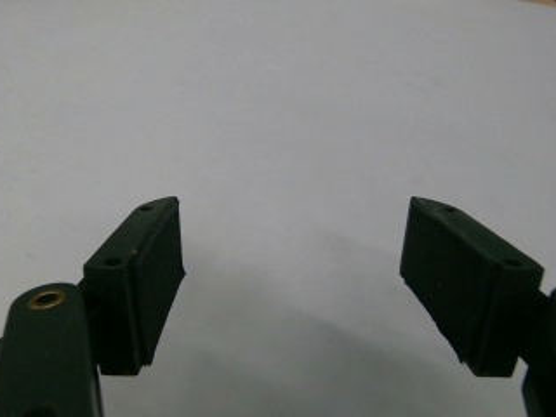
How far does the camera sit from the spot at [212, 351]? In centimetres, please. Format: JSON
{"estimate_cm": 11.0}
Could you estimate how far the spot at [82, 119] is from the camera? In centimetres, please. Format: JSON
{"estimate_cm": 17.3}
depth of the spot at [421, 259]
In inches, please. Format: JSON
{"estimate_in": 3.5}
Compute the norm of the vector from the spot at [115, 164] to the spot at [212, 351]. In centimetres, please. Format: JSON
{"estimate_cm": 9.1}
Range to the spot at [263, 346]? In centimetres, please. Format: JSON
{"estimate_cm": 11.2}
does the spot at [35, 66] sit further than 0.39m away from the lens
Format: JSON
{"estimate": false}
